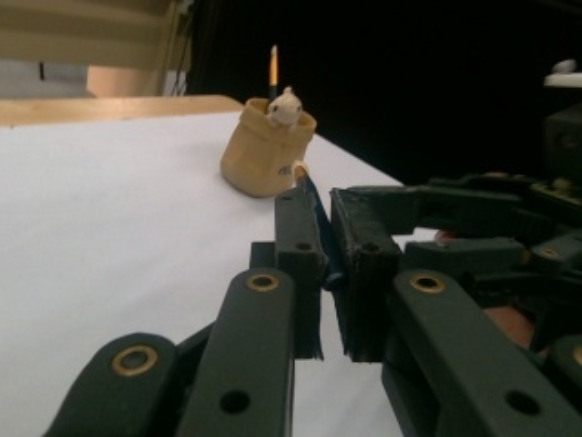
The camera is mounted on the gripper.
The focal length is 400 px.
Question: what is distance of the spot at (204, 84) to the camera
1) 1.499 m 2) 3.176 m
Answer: 1)

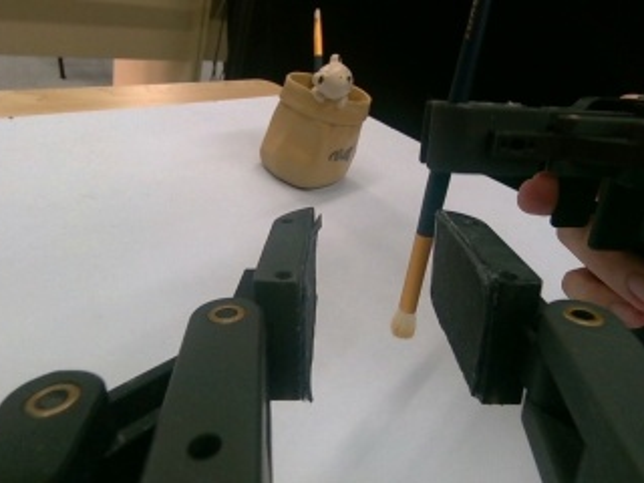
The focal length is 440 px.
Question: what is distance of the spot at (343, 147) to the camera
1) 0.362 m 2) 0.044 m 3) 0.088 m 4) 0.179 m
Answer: 1)

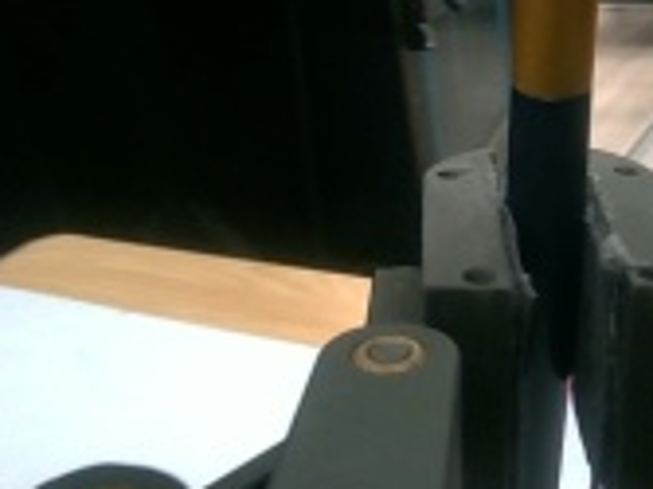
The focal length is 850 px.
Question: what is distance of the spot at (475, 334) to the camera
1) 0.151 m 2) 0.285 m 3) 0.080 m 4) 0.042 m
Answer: 3)

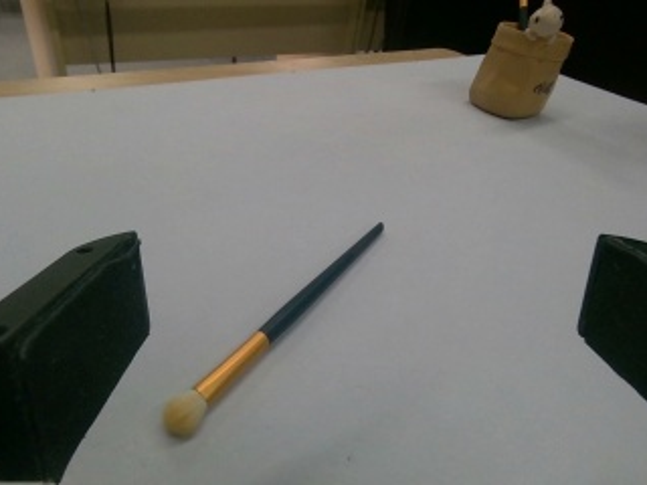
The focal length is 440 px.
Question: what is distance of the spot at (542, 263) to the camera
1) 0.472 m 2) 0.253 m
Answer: 2)

